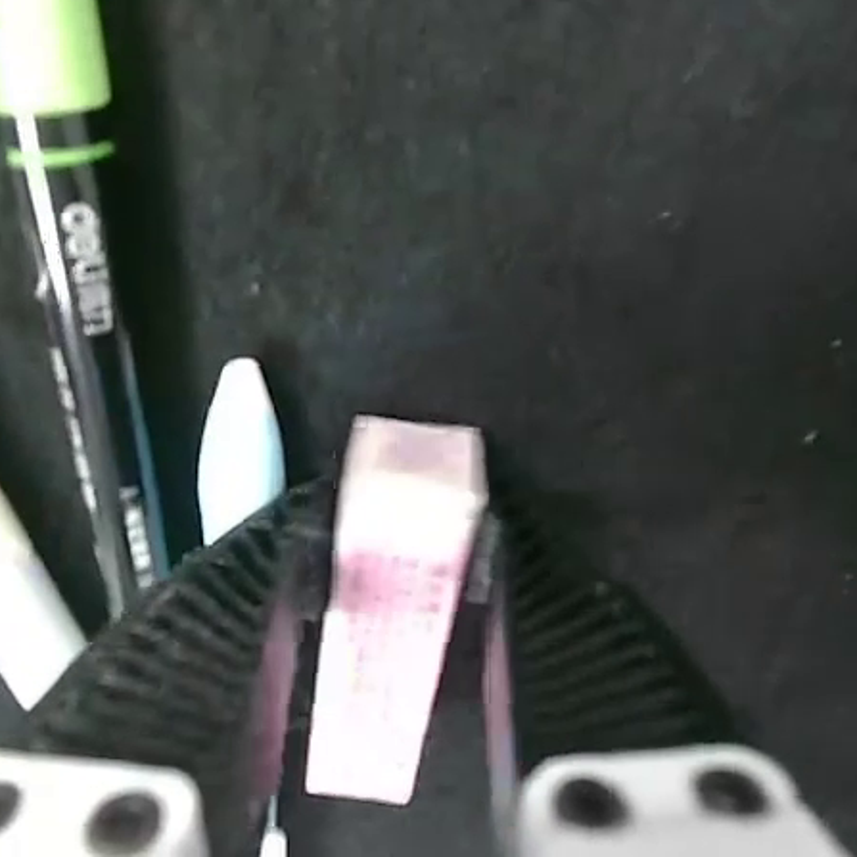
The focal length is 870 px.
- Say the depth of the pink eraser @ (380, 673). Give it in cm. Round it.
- 13 centimeters
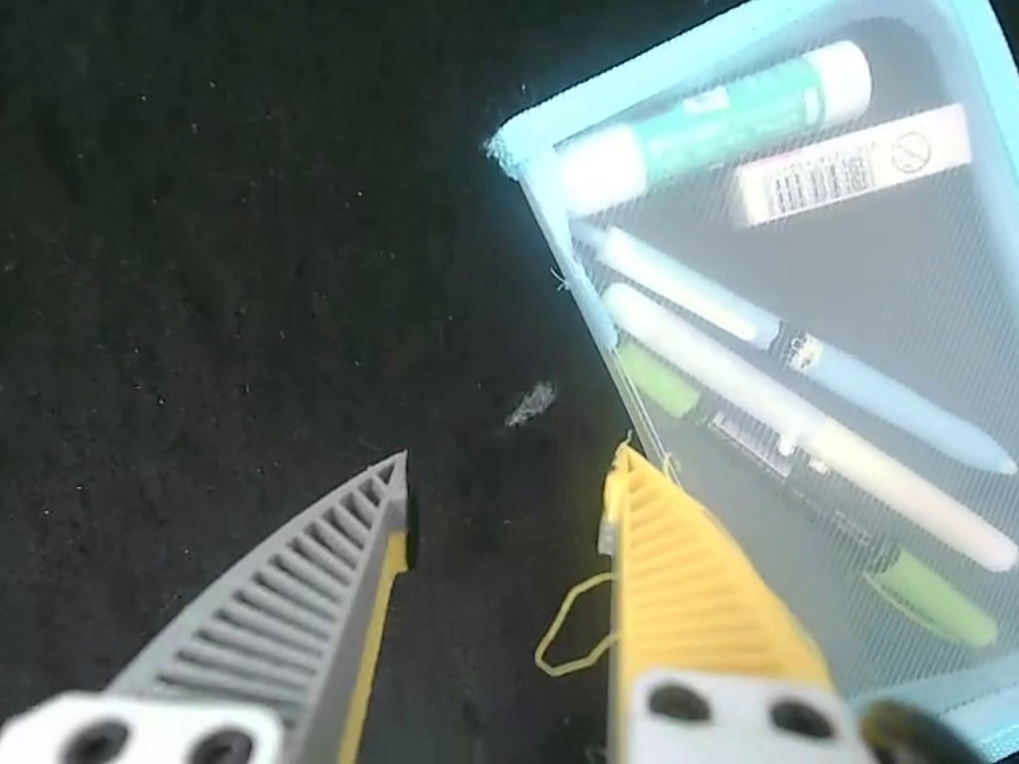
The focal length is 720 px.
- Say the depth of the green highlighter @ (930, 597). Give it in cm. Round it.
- 20 centimeters
